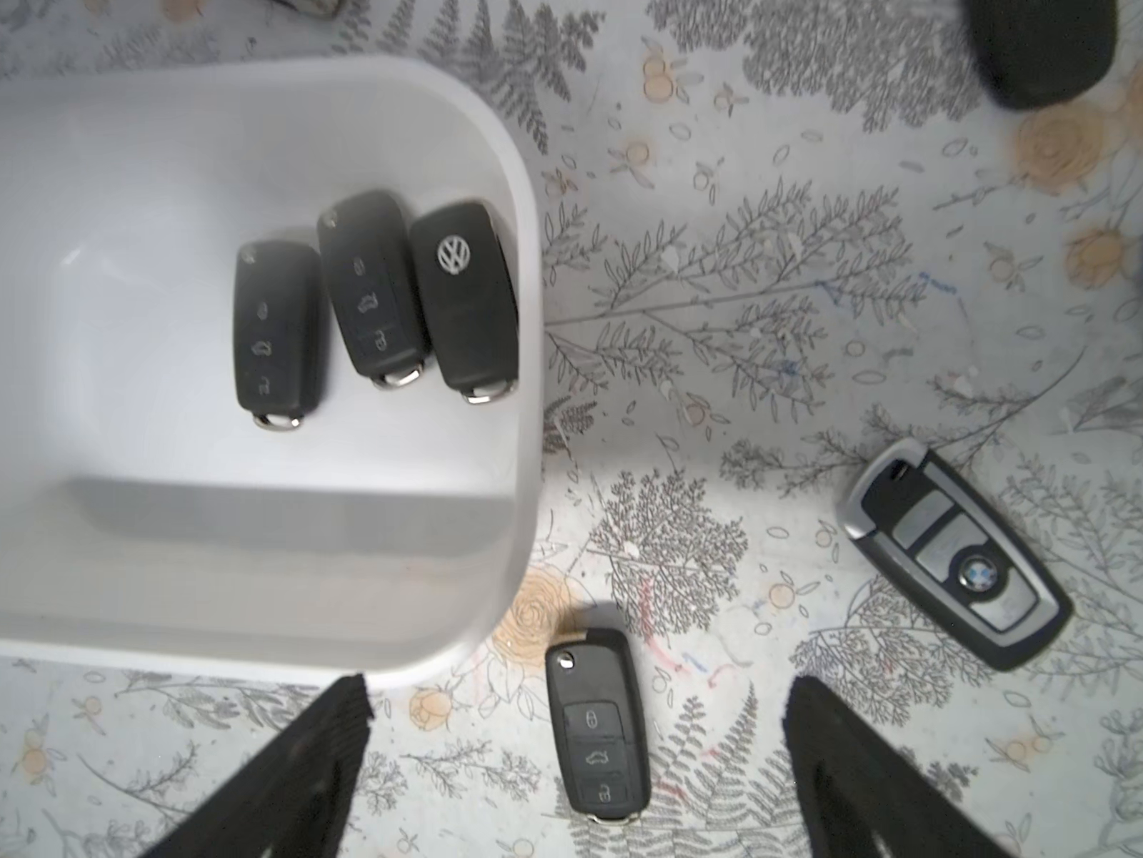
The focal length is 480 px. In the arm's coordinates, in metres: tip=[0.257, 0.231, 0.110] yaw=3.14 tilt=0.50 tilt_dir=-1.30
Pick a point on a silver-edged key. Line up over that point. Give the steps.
Silver-edged key: at (956, 554)
Going straight down, the gripper lands at: (614, 570)
Offset right in the image ≈ 0.115 m
Offset up in the image ≈ 0.014 m
Image right, in the arm's axes = (cos(yaw), sin(yaw)) = (cos(3.14), sin(3.14)) = (-1.000, 0.002)
Image up, in the arm's axes = (-sin(yaw), cos(yaw)) = (-0.002, -1.000)
Move = offset right × image right + offset up × image up = 0.115 × (-1.000, 0.002) + 0.014 × (-0.002, -1.000) = (-0.115, -0.014) m
New position = tip + move = (0.257, 0.231) + (-0.115, -0.014) = (0.142, 0.217) m
Distance to move = √((-0.115)² + (-0.014)²) = 0.116 m
Lined up to begin with (within 0.02 m)? 0.116 ≥ 0.02, so no
